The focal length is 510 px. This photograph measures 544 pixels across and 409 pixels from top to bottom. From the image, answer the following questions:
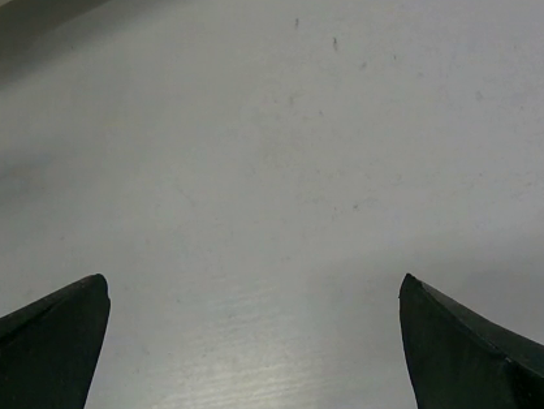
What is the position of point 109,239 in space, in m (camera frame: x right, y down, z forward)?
(-0.106, 0.023, 0.335)

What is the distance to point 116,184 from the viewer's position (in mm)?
354

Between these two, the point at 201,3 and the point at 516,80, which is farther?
the point at 201,3

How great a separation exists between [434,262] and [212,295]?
0.409 ft

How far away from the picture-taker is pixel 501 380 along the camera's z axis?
8.1cm

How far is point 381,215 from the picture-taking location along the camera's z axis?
287 mm

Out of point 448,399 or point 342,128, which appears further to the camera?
point 342,128

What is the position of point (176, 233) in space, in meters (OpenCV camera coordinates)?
(-0.060, 0.019, 0.322)

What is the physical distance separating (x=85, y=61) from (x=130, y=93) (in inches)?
2.52

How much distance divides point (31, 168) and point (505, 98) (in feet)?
1.078

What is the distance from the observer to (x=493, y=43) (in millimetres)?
314

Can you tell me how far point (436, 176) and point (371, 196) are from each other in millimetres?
37

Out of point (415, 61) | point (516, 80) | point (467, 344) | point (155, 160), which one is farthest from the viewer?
point (155, 160)

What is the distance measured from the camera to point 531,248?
25.6 cm

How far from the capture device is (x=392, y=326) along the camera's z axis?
0.259m

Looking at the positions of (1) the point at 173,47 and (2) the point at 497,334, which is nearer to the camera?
(2) the point at 497,334

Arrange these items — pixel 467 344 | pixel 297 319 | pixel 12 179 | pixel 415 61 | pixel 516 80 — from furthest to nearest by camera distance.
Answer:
pixel 12 179, pixel 415 61, pixel 516 80, pixel 297 319, pixel 467 344

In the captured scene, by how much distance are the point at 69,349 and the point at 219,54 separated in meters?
0.294

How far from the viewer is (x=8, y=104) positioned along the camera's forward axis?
0.425 m

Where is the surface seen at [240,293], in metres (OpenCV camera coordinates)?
(-0.018, 0.051, 0.292)

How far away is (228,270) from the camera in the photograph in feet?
0.984

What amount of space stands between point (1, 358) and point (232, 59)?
0.310 metres

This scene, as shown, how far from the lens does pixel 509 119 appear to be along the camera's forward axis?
0.289 meters
